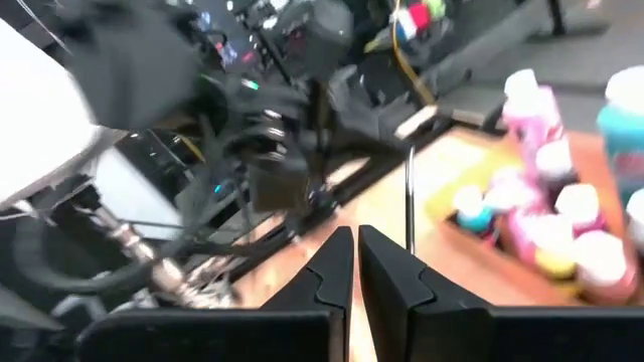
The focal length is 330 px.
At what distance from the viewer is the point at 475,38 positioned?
139.79 inches

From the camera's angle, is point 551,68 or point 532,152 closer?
point 532,152

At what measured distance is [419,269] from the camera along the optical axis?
73 mm

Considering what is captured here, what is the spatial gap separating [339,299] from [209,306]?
60.7cm

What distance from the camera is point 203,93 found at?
7.72 inches

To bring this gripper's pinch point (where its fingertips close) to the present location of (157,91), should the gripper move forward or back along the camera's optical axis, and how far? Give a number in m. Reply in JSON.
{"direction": "forward", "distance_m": 0.065}

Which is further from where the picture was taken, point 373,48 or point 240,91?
point 373,48

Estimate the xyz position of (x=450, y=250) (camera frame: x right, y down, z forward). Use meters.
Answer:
(0.165, 0.096, 0.441)

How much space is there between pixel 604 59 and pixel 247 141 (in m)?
2.659

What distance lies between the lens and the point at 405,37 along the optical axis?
2099mm

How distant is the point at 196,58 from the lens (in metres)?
0.179

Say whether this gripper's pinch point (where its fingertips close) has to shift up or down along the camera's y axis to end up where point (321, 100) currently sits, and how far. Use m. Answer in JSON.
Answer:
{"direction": "up", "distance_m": 0.075}

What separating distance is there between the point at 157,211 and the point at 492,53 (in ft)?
12.067

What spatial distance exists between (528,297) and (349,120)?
26.9 cm

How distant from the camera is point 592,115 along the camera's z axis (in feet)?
5.640

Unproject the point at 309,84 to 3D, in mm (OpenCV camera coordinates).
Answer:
(-13, -65, 224)

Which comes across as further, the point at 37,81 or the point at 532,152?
the point at 37,81

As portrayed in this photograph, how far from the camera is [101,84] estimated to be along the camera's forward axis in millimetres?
172

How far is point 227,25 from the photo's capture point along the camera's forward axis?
42.64 inches

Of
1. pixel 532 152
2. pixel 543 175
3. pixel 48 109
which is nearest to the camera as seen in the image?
pixel 543 175

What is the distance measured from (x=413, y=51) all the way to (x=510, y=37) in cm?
112.7

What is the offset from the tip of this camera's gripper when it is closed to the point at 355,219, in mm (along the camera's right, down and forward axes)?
(43, 58, 526)

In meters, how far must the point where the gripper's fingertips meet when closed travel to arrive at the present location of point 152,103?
0.137

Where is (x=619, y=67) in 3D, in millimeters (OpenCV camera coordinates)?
(1708, -660, 1897)

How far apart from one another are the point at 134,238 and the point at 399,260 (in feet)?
1.856

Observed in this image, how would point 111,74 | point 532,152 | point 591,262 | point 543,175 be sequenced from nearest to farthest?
point 111,74
point 591,262
point 543,175
point 532,152

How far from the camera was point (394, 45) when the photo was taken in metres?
2.170
